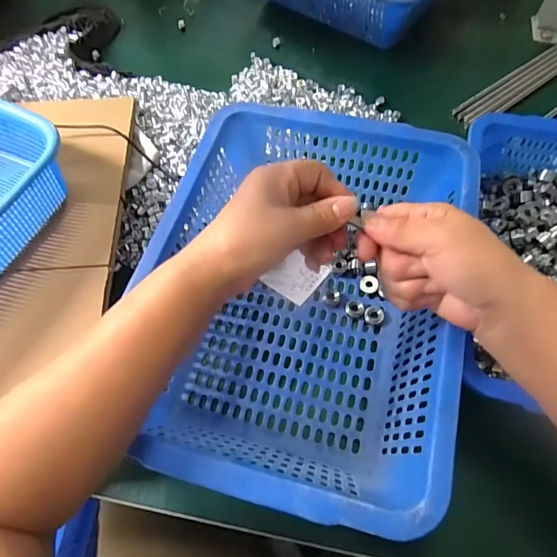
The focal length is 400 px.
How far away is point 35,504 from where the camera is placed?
0.223 metres

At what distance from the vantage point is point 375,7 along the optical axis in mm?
571

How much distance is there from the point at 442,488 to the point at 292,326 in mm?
208

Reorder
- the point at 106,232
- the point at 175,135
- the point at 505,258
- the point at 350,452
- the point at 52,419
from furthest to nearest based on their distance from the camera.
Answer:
the point at 175,135, the point at 106,232, the point at 350,452, the point at 505,258, the point at 52,419

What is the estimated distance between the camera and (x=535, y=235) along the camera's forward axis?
0.397 metres

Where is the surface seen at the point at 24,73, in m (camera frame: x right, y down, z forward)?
(-0.367, -0.297, 0.582)

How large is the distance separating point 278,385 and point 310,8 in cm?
58.6

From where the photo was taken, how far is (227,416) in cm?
39.2

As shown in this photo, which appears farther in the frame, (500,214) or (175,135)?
(175,135)

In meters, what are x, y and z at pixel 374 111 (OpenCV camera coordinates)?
(0.135, -0.235, 0.566)

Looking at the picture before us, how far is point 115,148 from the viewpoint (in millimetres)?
474

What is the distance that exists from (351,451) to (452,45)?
661 mm

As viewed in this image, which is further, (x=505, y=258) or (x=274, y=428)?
(x=274, y=428)

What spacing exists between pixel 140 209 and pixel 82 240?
8.8 cm

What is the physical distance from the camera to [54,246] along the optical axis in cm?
41.3

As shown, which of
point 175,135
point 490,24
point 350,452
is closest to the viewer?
point 350,452

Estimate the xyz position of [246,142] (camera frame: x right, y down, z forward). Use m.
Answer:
(-0.035, -0.152, 0.449)

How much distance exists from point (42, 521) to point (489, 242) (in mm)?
317

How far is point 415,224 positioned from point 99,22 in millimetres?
641

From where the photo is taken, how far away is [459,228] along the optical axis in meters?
0.267

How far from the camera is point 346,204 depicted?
284 millimetres

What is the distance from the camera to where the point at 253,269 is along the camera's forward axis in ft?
0.879

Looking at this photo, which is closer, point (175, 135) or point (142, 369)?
point (142, 369)
